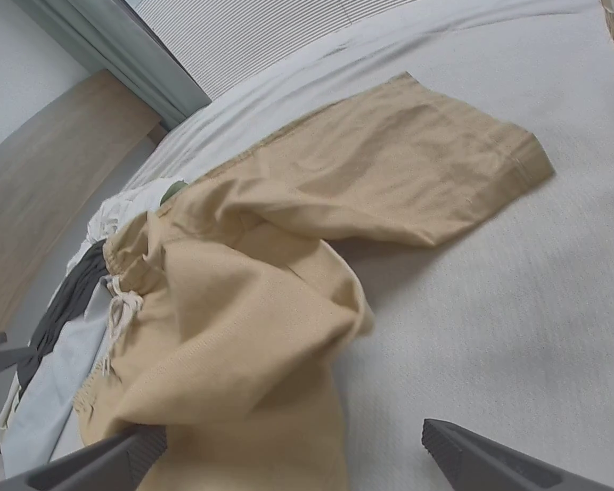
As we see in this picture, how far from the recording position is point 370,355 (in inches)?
4.74

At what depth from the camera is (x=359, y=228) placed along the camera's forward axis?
0.131 meters

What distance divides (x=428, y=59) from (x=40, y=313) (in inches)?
44.55

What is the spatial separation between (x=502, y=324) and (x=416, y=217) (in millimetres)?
78

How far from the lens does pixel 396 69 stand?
12.48 inches

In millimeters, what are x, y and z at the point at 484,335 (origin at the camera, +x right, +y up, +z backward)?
(74, -35, -99)

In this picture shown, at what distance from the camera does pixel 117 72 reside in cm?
100.6

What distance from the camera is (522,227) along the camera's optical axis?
0.118 metres

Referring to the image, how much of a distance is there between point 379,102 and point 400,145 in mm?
92

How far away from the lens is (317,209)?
133 mm

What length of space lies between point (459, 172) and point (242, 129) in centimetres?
42.7

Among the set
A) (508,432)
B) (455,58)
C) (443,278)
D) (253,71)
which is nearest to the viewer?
(508,432)

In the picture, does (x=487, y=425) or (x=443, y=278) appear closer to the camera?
(x=487, y=425)

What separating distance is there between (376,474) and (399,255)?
10.7cm

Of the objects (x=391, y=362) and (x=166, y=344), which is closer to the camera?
(x=391, y=362)

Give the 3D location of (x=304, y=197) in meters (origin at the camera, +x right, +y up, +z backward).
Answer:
(-0.001, 0.024, -0.137)

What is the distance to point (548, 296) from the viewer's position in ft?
0.302

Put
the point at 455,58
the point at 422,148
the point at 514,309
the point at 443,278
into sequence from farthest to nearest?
the point at 455,58, the point at 422,148, the point at 443,278, the point at 514,309

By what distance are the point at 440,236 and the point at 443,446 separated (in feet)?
0.330

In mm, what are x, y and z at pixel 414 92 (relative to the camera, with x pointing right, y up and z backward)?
(107, 155, -256)

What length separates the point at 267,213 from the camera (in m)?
0.137

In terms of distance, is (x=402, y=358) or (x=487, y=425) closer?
(x=487, y=425)

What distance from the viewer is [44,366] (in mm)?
289
